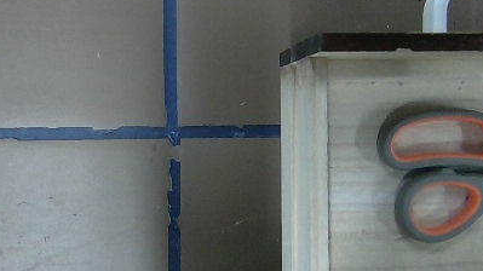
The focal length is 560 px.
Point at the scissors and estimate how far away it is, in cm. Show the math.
Location: (461, 174)
Endpoints: (452, 109), (479, 216)
Apparent size = sqrt((479 - 452)^2 + (216 - 109)^2) = 110 px
Physical size: about 6.5 cm
Distance = focal length * physical size / apparent size = 560 * 6.5 / 110 = 33.1 cm
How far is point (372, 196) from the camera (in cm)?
33.5
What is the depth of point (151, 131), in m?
0.445
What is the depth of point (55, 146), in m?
0.443
